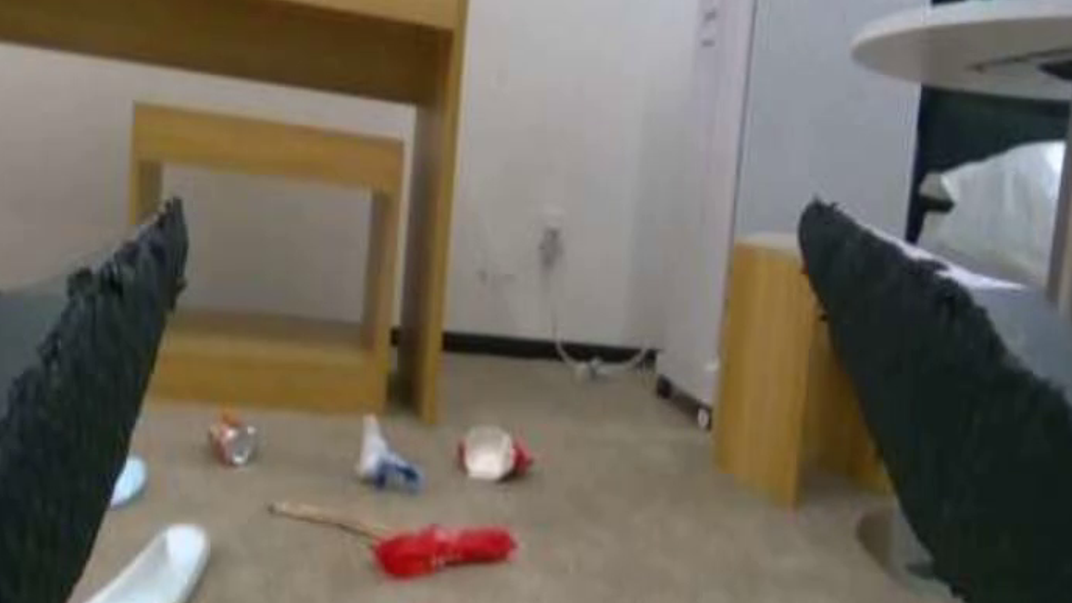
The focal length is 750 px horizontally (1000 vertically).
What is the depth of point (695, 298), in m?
2.036
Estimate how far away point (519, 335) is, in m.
2.408
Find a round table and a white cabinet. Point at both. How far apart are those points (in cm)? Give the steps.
Round table: pixel (1060, 41), depth ≈ 114.3 cm
White cabinet: pixel (784, 145), depth ≈ 191.1 cm
Offset across the image ≈ 8.9 cm
Depth offset = 191.1 − 114.3 = 76.8 cm
Straight-line distance = √(offset across the image² + depth offset²) = √(8.9² + 76.8²) = 77.3 cm
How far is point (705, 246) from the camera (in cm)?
200.2
